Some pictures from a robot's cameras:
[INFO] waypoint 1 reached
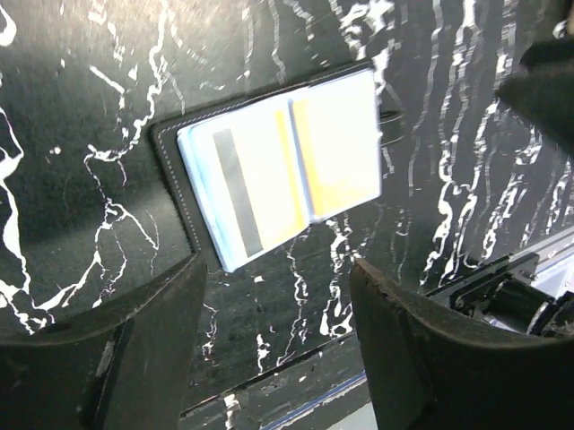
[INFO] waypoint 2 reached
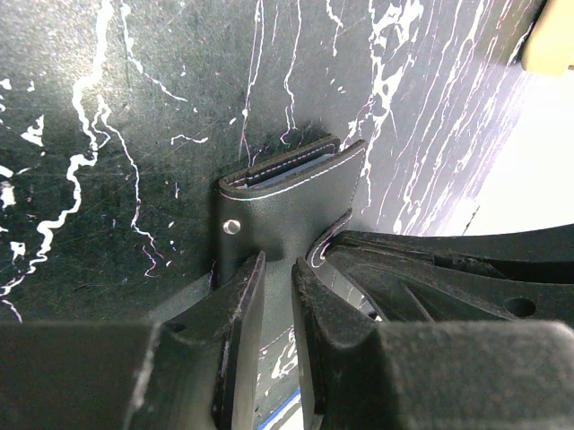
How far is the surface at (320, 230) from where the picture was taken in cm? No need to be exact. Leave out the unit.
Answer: 17
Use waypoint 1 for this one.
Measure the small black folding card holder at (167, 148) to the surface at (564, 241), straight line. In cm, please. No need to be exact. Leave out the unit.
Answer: 66
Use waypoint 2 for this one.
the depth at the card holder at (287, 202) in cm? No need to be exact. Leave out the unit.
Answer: 13
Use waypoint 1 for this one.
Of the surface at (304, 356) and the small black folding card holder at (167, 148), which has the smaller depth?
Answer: small black folding card holder at (167, 148)
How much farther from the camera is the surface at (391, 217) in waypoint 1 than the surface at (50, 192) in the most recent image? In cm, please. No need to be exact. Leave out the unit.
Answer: 23
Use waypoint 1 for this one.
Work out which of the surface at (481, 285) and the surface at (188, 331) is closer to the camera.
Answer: surface at (188, 331)
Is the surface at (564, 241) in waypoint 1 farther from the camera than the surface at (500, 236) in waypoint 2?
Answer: Yes
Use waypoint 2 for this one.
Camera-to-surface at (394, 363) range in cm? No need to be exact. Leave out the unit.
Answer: 3
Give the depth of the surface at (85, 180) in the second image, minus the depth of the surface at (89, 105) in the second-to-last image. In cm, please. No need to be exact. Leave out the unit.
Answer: -8
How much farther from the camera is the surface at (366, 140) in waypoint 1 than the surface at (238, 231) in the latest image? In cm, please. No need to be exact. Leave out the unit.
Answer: 11
